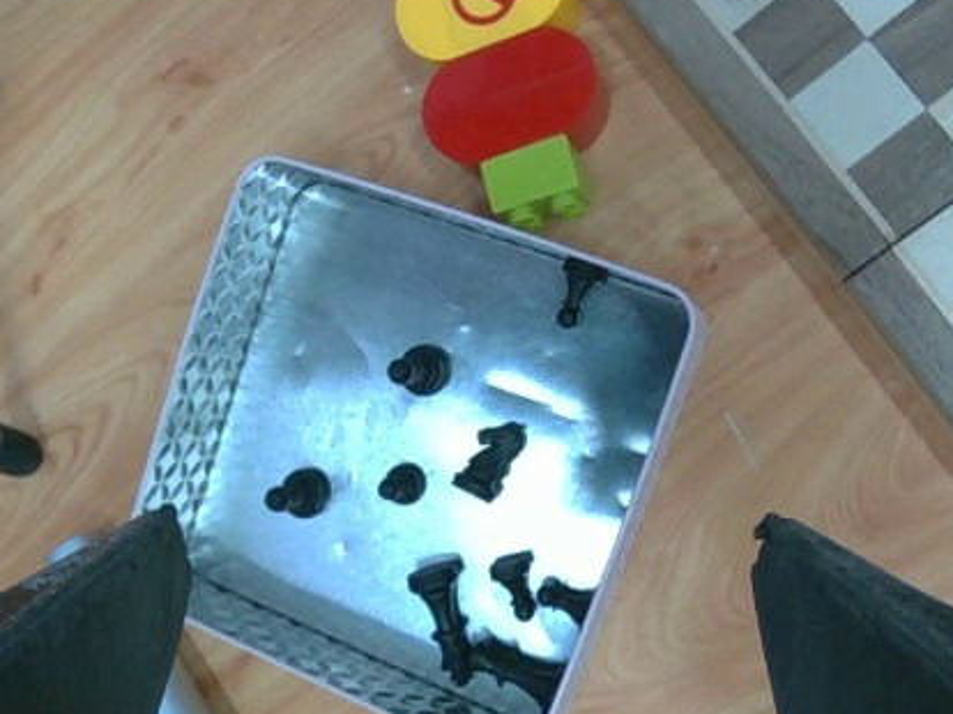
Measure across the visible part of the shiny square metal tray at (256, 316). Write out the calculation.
True span ~ 17.9 cm
Edge pixels: (319, 686), (486, 220)
Apparent span = sqrt((486 - 319)**2 + (686 - 220)**2) = 495 px
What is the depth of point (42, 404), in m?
0.44
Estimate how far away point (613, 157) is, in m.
0.37
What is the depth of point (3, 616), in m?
0.10
